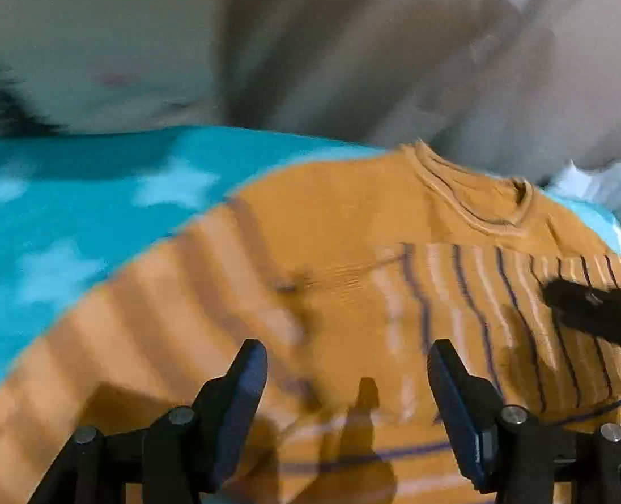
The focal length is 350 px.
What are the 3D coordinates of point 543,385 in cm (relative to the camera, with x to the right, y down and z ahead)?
(16.1, 9.5, 19.1)

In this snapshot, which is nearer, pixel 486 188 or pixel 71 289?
pixel 71 289

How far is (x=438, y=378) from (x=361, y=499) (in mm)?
91

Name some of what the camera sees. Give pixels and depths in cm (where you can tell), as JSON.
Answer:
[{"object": "teal star-patterned blanket", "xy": [21, 236]}, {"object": "neckline", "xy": [474, 203], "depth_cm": 28.5}]

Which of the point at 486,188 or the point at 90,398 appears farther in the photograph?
the point at 486,188

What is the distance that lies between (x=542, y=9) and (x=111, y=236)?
1.293 feet

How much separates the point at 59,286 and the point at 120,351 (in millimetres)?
80

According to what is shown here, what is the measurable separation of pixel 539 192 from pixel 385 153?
181mm

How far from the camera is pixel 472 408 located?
0.074 meters

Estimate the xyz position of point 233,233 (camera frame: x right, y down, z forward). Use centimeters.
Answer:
(-4.5, -1.1, 20.0)

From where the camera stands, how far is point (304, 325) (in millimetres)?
183

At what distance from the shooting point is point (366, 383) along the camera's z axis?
16.9cm

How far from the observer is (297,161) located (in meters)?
0.277

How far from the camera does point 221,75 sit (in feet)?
0.896

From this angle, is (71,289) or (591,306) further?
(71,289)

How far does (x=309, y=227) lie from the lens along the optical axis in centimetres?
22.5

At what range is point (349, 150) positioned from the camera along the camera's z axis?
0.976 feet

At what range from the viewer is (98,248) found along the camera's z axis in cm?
19.8
